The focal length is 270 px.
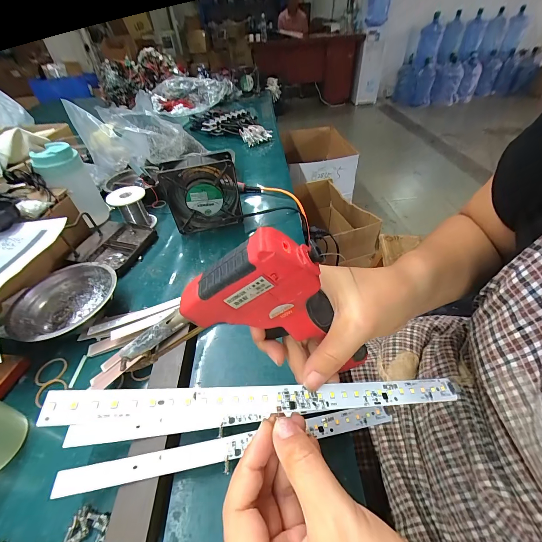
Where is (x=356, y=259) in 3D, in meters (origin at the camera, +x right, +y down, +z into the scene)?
(0.311, -0.043, 0.977)

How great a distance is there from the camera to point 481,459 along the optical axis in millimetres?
227

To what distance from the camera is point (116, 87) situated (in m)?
1.27

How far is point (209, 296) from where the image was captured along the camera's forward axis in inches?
6.58

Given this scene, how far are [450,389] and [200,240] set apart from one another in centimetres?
40.8

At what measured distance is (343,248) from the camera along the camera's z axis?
914mm

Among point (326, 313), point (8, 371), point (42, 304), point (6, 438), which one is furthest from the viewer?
point (42, 304)

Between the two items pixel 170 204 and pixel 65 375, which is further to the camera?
pixel 170 204

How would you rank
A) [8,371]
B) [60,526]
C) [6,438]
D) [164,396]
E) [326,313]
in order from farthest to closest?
1. [8,371]
2. [6,438]
3. [60,526]
4. [326,313]
5. [164,396]

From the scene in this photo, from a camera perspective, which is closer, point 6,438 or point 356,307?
point 356,307

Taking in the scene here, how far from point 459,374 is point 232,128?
900 mm

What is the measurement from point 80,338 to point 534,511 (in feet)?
1.55

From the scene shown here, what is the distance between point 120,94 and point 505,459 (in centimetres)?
175.1

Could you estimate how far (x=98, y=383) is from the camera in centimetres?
27.7

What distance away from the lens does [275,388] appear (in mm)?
187

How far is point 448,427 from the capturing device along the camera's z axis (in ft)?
0.88

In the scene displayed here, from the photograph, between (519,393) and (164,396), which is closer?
(164,396)

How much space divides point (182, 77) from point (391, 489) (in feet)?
5.07

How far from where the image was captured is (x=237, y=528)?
0.14 meters

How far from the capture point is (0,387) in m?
0.29

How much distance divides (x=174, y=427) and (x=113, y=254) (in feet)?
1.25

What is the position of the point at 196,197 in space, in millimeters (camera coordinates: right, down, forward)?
(-124, -124, 453)

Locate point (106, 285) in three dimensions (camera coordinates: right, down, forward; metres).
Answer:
(-0.243, 0.021, 0.400)
